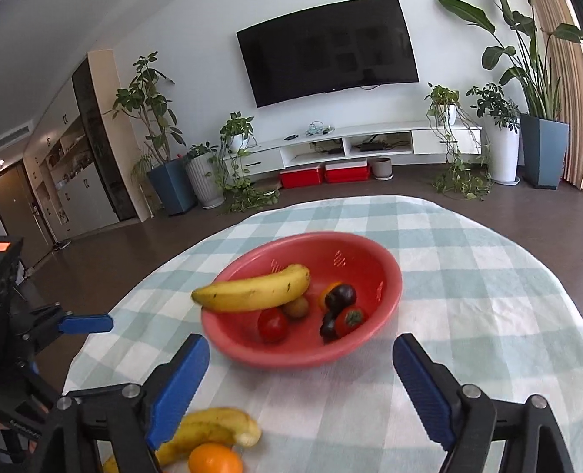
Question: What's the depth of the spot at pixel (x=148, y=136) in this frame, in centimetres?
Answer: 226.0 cm.

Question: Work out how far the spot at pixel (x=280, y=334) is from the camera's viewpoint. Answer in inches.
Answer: 9.8 in.

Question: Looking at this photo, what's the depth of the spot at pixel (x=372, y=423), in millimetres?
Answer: 155 mm.

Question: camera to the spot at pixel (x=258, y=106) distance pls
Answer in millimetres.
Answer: 2073 mm.

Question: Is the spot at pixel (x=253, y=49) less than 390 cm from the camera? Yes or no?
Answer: Yes.

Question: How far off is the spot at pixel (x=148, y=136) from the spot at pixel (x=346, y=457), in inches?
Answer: 111.8 in.

